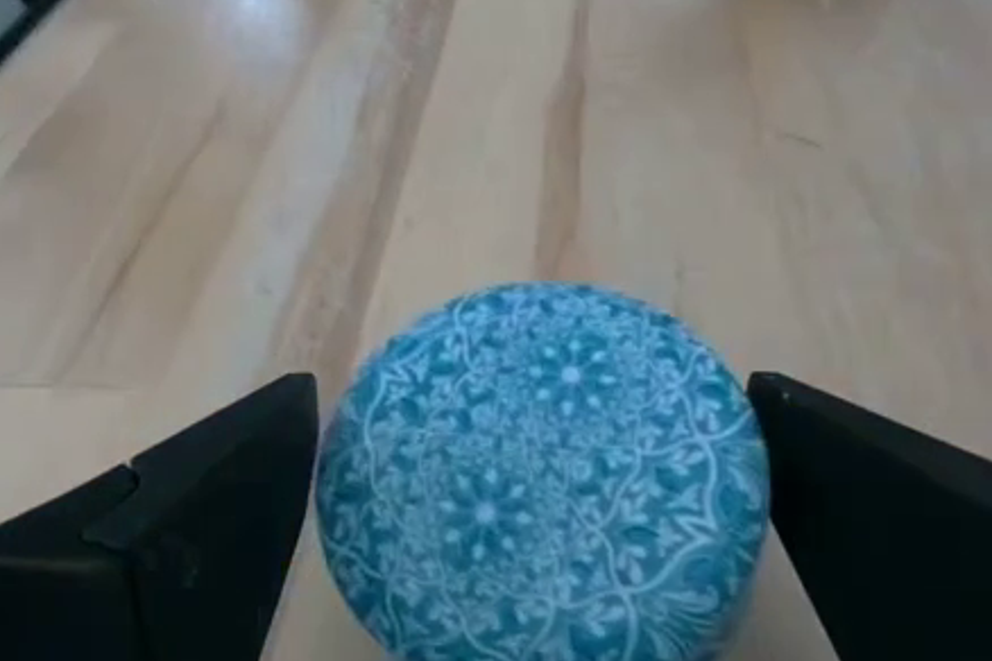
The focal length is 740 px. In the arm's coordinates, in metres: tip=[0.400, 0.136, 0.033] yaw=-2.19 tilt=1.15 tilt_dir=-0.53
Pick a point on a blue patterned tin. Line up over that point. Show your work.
Blue patterned tin: pixel (544, 476)
Going straight down, the gripper lands at: (526, 402)
Gap right in the picture ≈ 0.002 m
Gap up in the picture ≈ -0.015 m
Picture right, in the arm's axes = (cos(yaw), sin(yaw)) = (cos(-2.19), sin(-2.19)) = (-0.580, -0.814)
Picture up, in the arm's axes = (-sin(yaw), cos(yaw)) = (0.814, -0.580)
Move = gap right × picture right + gap up × picture up = 0.002 × (-0.580, -0.814) + (-0.015) × (0.814, -0.580) = (-0.013, 0.007) m
New position = tip + move = (0.400, 0.136) + (-0.013, 0.007) = (0.387, 0.143) m
Distance to move = √((-0.013)² + 0.007²) = 0.015 m
Already lined up (within 0.02 m)? 0.015 < 0.02, so yes
